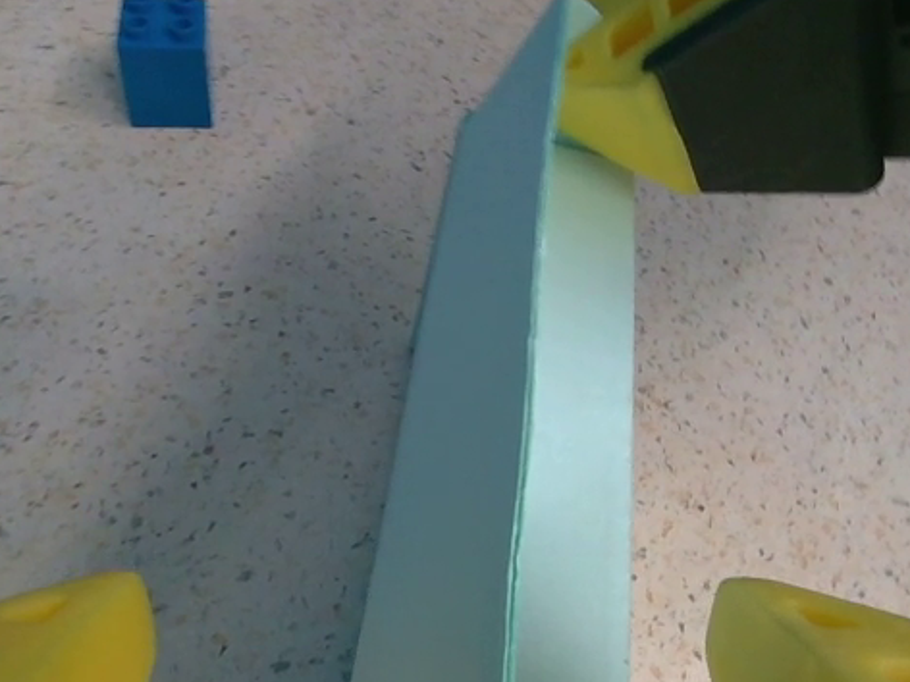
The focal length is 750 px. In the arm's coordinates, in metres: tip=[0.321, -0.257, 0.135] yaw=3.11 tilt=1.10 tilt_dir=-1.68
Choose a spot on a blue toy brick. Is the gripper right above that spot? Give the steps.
Blue toy brick: at (162, 31)
Where the gripper would land: (410, 649)
Error right in the picture ≈ -0.089 m
Error up in the picture ≈ 0.224 m
Picture right, in the arm's axes = (cos(yaw), sin(yaw)) = (cos(3.11), sin(3.11)) = (-1.000, 0.032)
Picture up, in the arm's axes = (-sin(yaw), cos(yaw)) = (-0.032, -1.000)
Move = error right × picture right + error up × picture up = -0.089 × (-1.000, 0.032) + 0.224 × (-0.032, -1.000) = (0.082, -0.227) m
Target = tip + move = (0.321, -0.257) + (0.082, -0.227) = (0.403, -0.484) m
Length of the move = √(0.082² + (-0.227)²) = 0.241 m
Lined up (within 0.02 m)? 0.241 ≥ 0.02, so no
